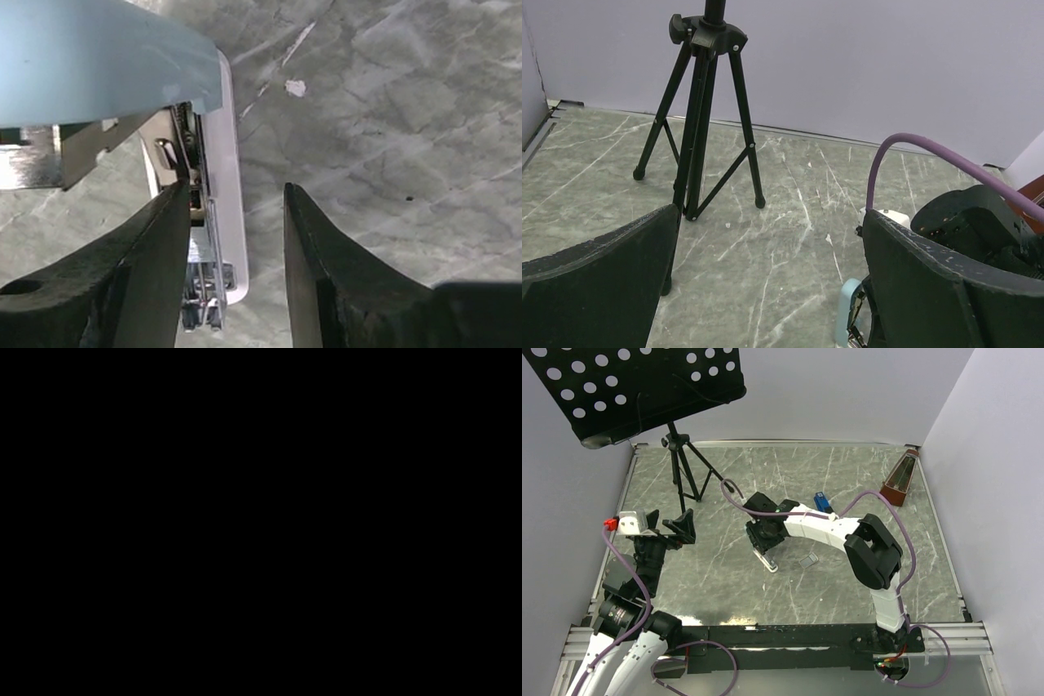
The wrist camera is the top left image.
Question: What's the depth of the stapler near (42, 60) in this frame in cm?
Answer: 5.5 cm

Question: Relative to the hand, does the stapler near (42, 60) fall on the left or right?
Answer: left

